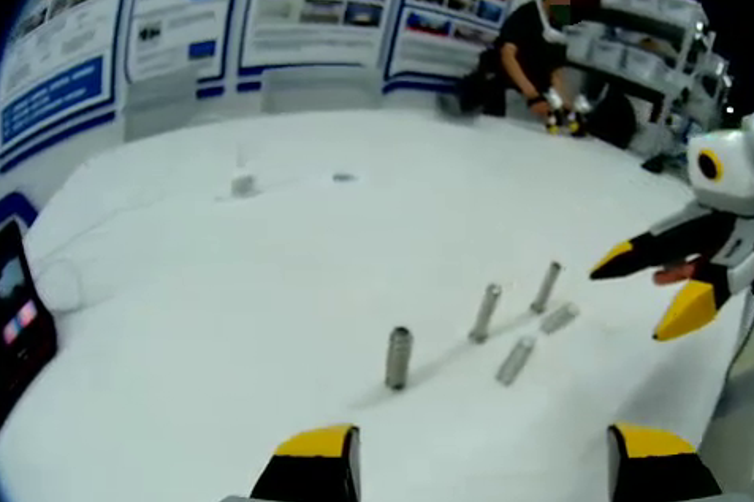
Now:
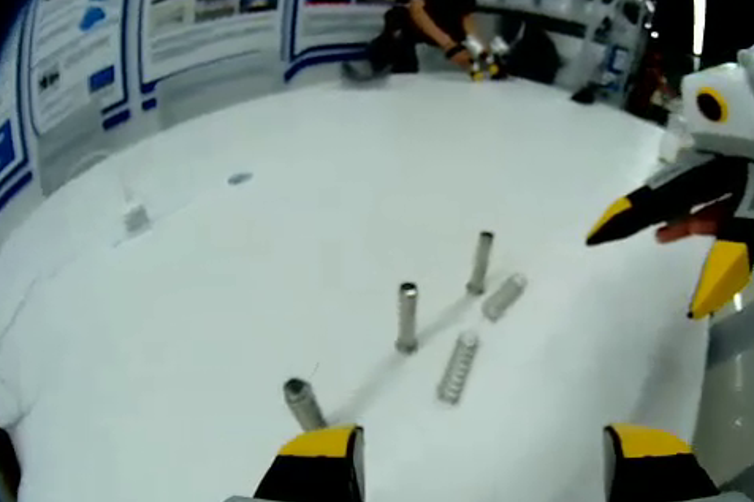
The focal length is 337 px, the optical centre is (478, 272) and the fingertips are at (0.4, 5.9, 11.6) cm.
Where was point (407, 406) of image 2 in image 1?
[469, 382]
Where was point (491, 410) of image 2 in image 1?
[535, 398]
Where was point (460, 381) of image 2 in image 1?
[514, 371]
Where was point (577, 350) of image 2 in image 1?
[609, 369]
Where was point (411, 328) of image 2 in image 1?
[486, 322]
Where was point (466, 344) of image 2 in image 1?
[524, 346]
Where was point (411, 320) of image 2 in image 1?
[487, 315]
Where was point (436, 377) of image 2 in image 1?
[497, 364]
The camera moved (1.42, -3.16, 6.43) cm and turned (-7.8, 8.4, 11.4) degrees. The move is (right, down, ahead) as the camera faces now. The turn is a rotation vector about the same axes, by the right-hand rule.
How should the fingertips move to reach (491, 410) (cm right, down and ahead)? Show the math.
Match in image 1: (535, 398)
Lens distortion: small
Without the rotation = (535, 398) rotated by (7.8, -8.4, -11.4) degrees = (502, 338)
Disparity in y = 338 - 410 = -72 px
Pixels from centre = 338 - 272 = 66 px
Depth = (focal length * move down - pixels from centre * move ahead) / disparity = (337 * (-3.16) - 66 * 6.43) / (-72) = (-1064.92 - 424.38) / (-72) = -1489.3 / (-72) = 20.7 cm
Right of the camera ≈ 0.8 cm
Down from the camera ≈ 9.0 cm
Offset = (right, down, depth) - fingertips = (0.8, 9.0, 20.7) - (0.4, 5.9, 11.6) = (0.4, 3.1, 9.1) cm
Is that point where the fingertips would close? no
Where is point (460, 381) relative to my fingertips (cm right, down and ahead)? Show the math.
Match in image 1: (514, 371)
Lens distortion: small
Without the rotation = (514, 371) rotated by (7.8, -8.4, -11.4) degrees = (478, 319)
Disparity in y = 319 - 381 = -62 px
Pixels from centre = 319 - 272 = 47 px
Depth = (focal length * move down - pixels from centre * move ahead) / disparity = (337 * (-3.16) - 47 * 6.43) / (-62) = (-1064.92 - 302.21) / (-62) = -1367.13 / (-62) = 22.1 cm
Right of the camera ≈ -1.3 cm
Down from the camera ≈ 7.5 cm
Offset = (right, down, depth) - fingertips = (-1.3, 7.5, 22.1) - (0.4, 5.9, 11.6) = (-1.7, 1.6, 10.5) cm
Is that point where the fingertips would close? no
